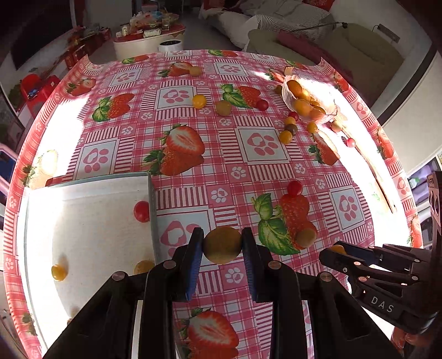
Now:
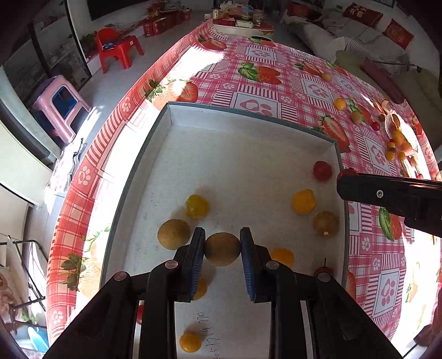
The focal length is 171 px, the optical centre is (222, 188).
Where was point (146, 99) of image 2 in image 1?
[25, 186]
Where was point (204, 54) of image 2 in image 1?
[72, 105]
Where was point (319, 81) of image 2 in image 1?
[183, 81]
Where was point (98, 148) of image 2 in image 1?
[8, 242]
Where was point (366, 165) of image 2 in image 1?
[232, 169]
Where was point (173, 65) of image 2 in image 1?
[41, 138]
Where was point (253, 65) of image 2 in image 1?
[110, 98]
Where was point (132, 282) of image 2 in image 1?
on the gripper
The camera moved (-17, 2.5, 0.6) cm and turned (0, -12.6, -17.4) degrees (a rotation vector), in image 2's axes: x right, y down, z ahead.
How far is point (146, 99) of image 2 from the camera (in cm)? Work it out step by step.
Match in image 1: (25, 186)
Lens distortion: too large to triangulate
Depth ≈ 18.9 cm
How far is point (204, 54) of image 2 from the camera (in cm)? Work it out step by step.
Match in image 1: (72, 105)
Lens distortion: too large to triangulate
Depth ≈ 28.6 cm
